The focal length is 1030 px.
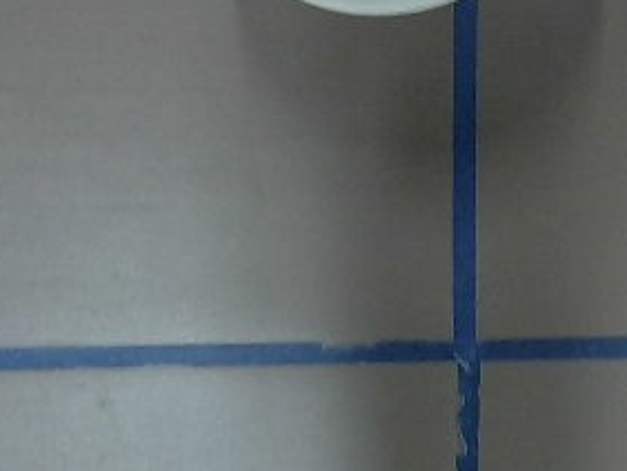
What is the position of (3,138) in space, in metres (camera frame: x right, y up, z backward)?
(-0.129, 0.040, -0.437)

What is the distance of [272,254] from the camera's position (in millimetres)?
444

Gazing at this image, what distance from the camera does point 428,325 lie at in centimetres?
44.7

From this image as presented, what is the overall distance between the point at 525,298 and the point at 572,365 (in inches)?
1.46

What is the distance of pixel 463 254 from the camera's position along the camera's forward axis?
1.458 ft

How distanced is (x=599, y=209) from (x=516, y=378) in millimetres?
82

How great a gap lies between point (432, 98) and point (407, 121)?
0.014 meters

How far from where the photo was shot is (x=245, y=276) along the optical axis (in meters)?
0.444

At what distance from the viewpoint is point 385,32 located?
1.428 feet

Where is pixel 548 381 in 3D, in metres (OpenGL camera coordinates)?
(0.104, -0.064, -0.451)

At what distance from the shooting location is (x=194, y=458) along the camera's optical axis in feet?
1.486

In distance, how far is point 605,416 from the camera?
1.485 ft

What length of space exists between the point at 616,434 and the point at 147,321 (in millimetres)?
214

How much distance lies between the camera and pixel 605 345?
0.449m

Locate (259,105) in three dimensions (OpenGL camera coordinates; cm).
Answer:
(-2.3, 5.5, -43.7)

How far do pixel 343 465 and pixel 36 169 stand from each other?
0.603 feet

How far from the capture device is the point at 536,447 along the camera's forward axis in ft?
1.490
